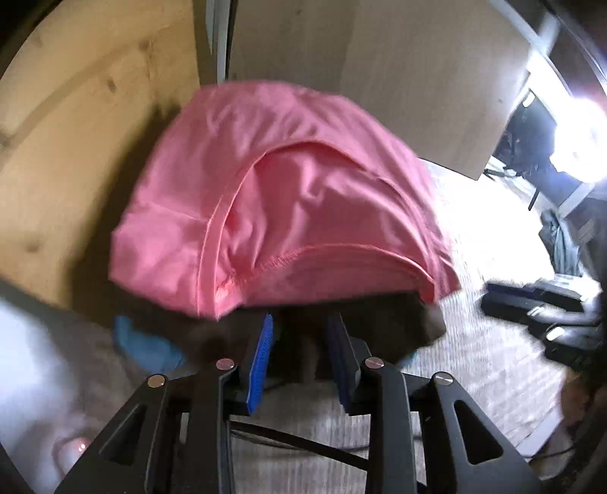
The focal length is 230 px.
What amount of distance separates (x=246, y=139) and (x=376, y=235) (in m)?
0.11

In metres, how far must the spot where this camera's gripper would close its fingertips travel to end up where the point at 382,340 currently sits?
0.06

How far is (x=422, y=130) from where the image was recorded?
1.048 ft

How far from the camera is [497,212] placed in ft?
1.26

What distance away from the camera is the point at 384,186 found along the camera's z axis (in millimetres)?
143

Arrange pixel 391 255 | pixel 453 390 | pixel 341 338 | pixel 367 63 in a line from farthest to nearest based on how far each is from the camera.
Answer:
pixel 367 63
pixel 391 255
pixel 341 338
pixel 453 390

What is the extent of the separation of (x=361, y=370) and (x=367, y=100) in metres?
0.36

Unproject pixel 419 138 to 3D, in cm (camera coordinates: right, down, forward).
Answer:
(20.6, -20.2, 33.1)

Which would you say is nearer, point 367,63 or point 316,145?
point 316,145

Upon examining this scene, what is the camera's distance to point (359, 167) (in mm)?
147

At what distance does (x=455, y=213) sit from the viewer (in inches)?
13.25

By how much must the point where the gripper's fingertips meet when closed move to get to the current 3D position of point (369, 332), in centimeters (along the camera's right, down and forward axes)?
(4.6, 1.7, 1.4)

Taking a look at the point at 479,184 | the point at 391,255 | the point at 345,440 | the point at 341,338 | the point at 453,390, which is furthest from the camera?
the point at 479,184

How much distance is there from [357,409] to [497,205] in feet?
1.92

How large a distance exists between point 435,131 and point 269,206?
0.36 m

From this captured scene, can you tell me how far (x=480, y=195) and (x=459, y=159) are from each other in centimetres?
10.9

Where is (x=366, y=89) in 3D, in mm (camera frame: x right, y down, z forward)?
(97, -246, 273)

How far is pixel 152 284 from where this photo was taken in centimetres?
10.4

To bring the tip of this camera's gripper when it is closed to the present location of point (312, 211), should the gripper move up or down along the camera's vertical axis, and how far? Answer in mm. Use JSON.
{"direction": "up", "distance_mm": 60}

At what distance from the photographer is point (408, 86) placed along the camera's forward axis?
0.854ft

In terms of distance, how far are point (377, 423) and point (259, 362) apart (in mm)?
48

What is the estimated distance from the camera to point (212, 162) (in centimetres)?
14.4

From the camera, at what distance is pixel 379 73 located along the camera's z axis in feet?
0.82

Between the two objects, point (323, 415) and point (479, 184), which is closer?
point (323, 415)

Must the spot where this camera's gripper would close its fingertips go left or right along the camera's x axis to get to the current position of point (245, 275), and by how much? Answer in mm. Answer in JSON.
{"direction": "left", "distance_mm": 30}

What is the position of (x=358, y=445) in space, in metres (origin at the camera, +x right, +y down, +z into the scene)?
(0.054, 0.178, 0.159)
